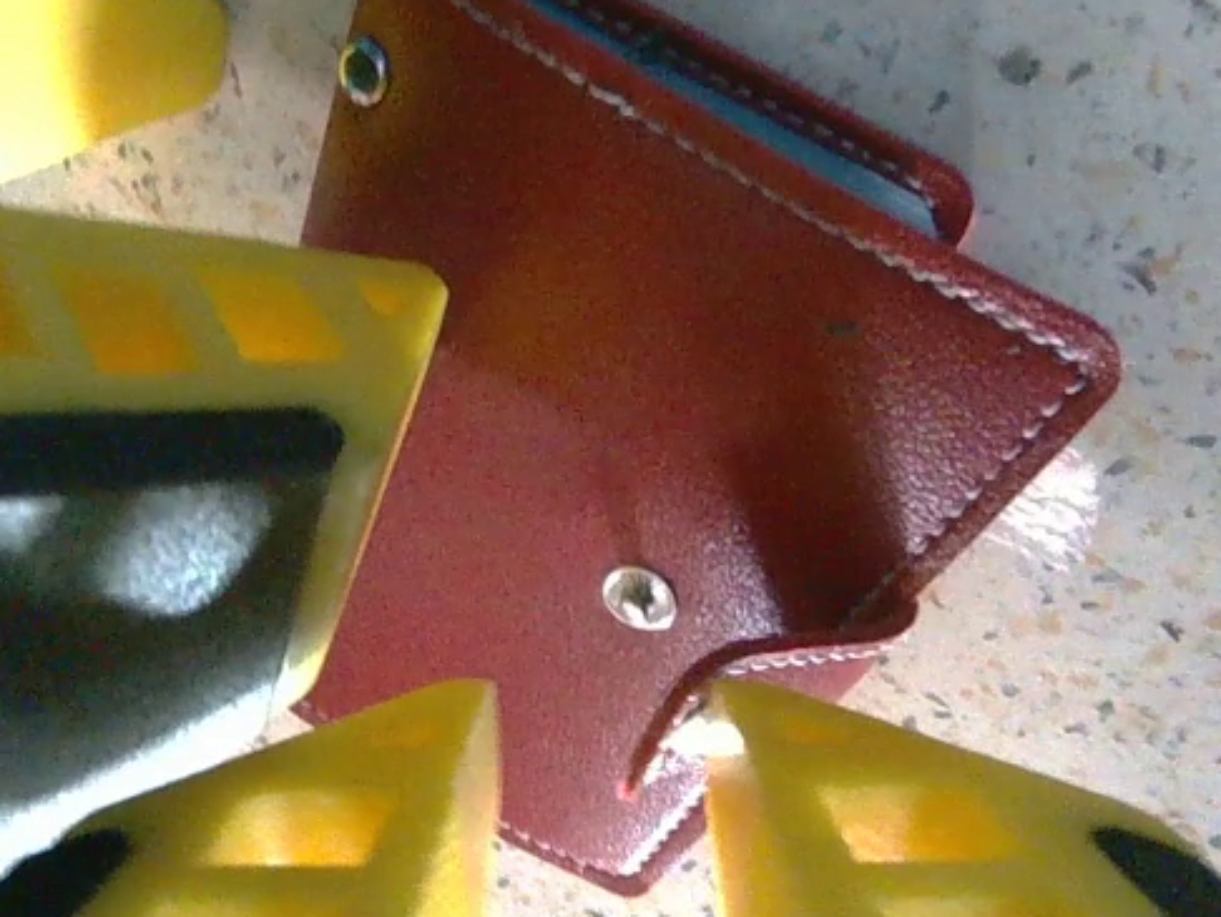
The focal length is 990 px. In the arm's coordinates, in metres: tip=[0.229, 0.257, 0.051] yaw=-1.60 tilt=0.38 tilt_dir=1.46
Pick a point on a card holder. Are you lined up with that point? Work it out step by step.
Card holder: at (729, 383)
Spot straight below the gripper: (674, 585)
Error right in the picture ~ 0.005 m
Error up in the picture ~ 0.027 m
Picture right, in the arm's axes = (cos(yaw), sin(yaw)) = (cos(-1.60), sin(-1.60)) = (-0.029, -1.000)
Picture up, in the arm's axes = (-sin(yaw), cos(yaw)) = (1.000, -0.029)
Move = error right * picture right + error up * picture up = 0.005 * (-0.029, -1.000) + 0.027 * (1.000, -0.029) = (0.027, -0.006) m
Target = tip + move = (0.229, 0.257) + (0.027, -0.006) = (0.256, 0.251) m
Distance to move = sqrt(0.027**2 + (-0.006)**2) = 0.028 m
Lined up (within 0.02 m)? 0.028 >= 0.02, so no
